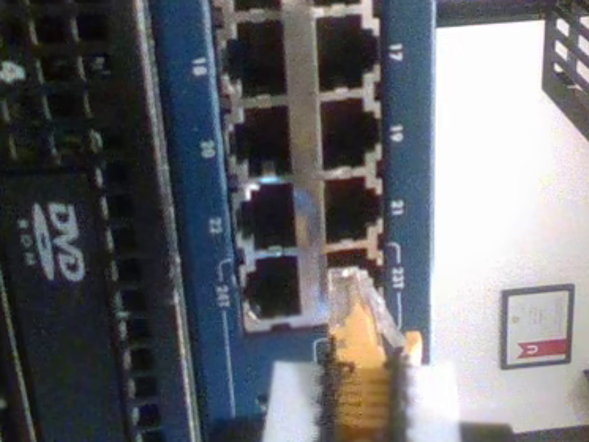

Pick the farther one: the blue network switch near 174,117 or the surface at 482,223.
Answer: The surface at 482,223
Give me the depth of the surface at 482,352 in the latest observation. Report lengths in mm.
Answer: 4189 mm
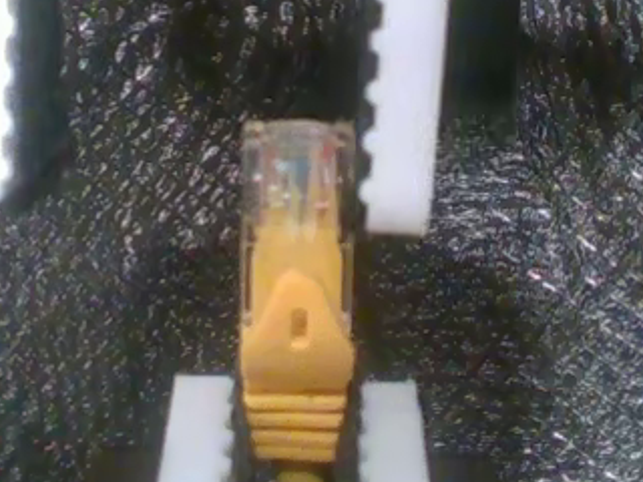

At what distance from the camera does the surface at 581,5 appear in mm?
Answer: 396 mm
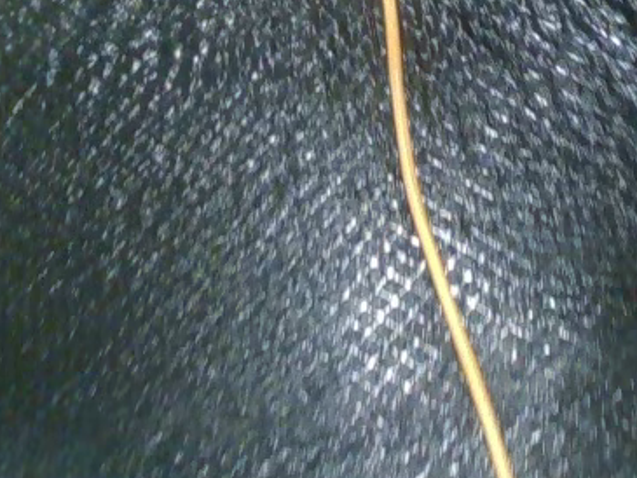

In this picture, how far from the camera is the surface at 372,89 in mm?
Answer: 489 mm
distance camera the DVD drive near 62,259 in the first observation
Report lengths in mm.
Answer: 154 mm
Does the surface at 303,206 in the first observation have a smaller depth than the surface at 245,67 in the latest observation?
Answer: Yes
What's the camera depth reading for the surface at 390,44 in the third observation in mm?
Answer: 498 mm
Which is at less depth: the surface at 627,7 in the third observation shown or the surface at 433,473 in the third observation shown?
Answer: The surface at 433,473 in the third observation shown
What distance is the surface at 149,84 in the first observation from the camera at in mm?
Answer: 144 mm
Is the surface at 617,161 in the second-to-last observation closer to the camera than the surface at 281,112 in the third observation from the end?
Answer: No
